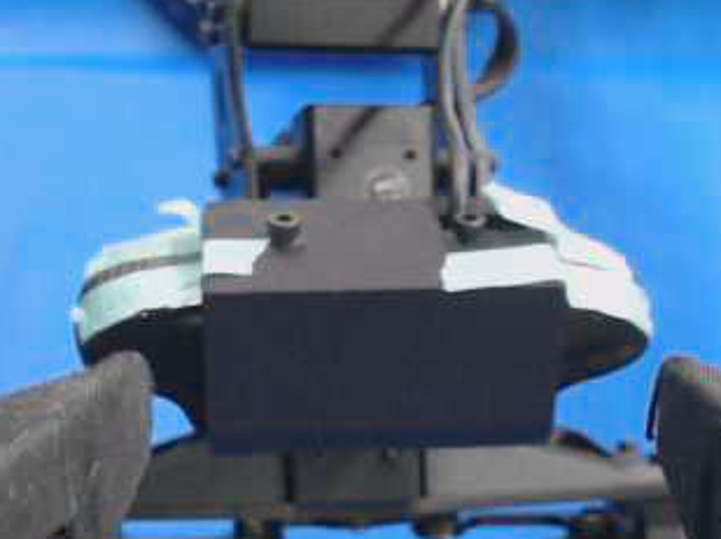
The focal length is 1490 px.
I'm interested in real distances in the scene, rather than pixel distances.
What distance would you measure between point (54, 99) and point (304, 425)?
371mm

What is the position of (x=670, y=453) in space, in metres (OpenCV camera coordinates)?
(0.033, 0.020, 0.157)

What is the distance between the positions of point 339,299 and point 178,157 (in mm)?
342

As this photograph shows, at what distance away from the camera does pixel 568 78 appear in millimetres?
587

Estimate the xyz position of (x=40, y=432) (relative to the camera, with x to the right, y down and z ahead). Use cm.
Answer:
(-2.9, 1.5, 13.4)

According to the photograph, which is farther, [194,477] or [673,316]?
[673,316]

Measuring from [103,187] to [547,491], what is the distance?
305mm

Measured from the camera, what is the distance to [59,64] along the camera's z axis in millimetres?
579

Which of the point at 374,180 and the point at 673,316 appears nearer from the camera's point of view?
the point at 374,180

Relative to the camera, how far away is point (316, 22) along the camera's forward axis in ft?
0.92

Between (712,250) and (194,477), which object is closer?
(194,477)

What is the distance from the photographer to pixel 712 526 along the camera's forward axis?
14.3cm

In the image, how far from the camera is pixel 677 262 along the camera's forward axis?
519 millimetres

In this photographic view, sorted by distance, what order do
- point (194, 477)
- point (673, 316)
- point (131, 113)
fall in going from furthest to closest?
point (131, 113)
point (673, 316)
point (194, 477)

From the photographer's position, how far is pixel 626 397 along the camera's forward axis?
475 millimetres

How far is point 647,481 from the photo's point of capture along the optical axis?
0.27m

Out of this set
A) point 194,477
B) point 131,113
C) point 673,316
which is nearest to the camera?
point 194,477

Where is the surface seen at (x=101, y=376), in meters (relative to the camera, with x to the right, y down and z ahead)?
(-0.027, 0.011, 0.154)

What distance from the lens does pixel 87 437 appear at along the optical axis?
0.14m

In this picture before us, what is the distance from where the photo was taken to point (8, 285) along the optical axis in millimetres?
499

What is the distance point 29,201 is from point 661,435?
39.8 cm

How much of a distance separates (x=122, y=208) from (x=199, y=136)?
0.05m

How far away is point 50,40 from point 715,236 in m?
0.27
